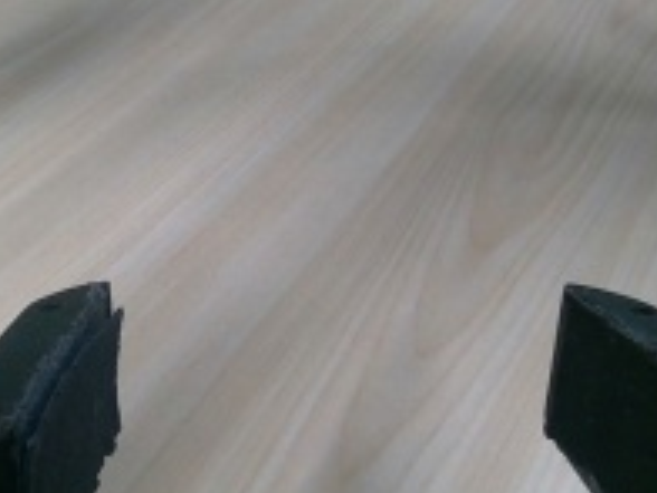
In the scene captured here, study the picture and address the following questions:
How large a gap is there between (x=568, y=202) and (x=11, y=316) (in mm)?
167

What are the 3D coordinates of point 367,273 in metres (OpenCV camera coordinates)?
(0.010, 0.008, 0.202)

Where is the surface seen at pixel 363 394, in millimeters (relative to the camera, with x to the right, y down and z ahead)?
(8, 36, 176)

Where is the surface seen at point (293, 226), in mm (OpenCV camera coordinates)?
(-10, -6, 209)

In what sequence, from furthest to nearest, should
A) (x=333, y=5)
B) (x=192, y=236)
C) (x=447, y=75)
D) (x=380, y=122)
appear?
(x=333, y=5)
(x=447, y=75)
(x=380, y=122)
(x=192, y=236)

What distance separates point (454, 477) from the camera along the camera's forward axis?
0.542ft

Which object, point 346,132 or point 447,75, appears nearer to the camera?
point 346,132

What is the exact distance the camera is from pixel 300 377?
0.18 meters

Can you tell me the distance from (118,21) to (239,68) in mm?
50

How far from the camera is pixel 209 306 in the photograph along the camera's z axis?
0.19 metres

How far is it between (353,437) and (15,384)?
0.11 m

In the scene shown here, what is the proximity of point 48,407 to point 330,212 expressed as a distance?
14.8cm

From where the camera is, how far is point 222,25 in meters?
0.27

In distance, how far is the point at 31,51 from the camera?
0.24 metres

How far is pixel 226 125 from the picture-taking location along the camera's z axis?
0.765ft

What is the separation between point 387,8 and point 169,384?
18.9 cm

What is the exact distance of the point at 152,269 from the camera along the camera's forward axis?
0.19 m

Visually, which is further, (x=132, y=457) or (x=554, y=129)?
(x=554, y=129)

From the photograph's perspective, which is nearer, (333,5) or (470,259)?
(470,259)

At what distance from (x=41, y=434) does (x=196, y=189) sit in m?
0.15

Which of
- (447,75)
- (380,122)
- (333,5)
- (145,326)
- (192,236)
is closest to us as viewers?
(145,326)

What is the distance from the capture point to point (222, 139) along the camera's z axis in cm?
22.9

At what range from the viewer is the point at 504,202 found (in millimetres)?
230
